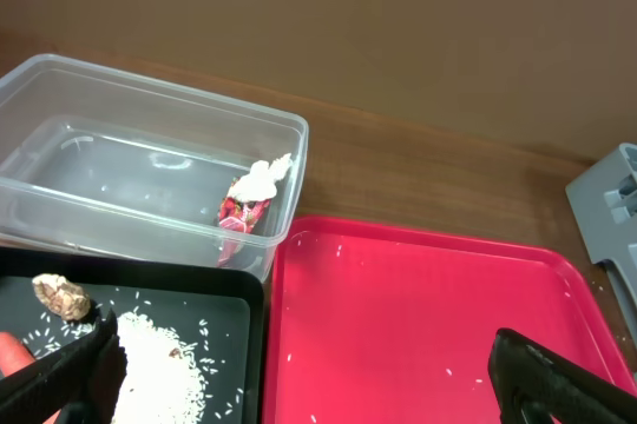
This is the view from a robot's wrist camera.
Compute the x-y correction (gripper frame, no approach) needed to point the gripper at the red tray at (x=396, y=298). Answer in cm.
It's 10.2 cm right and 20.7 cm down in the gripper's frame.
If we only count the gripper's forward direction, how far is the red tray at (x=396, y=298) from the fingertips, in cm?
Around 27.9 cm to go.
